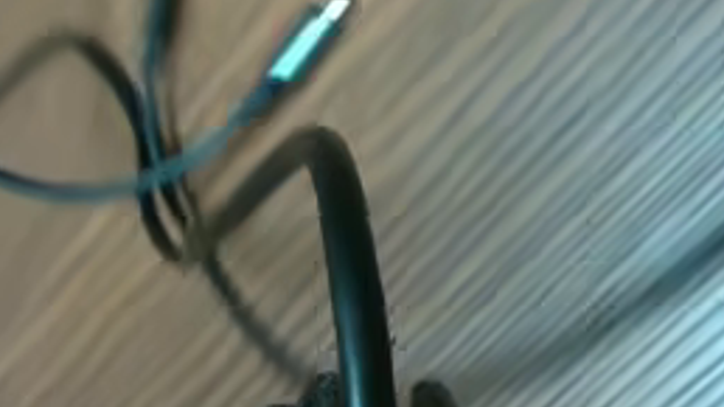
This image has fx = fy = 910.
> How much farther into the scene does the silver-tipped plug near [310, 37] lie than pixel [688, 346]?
Approx. 7.1 centimeters.
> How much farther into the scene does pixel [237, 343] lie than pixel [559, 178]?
Approx. 5.7 centimeters.
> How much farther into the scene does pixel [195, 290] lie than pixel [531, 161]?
Approx. 6.5 centimeters.
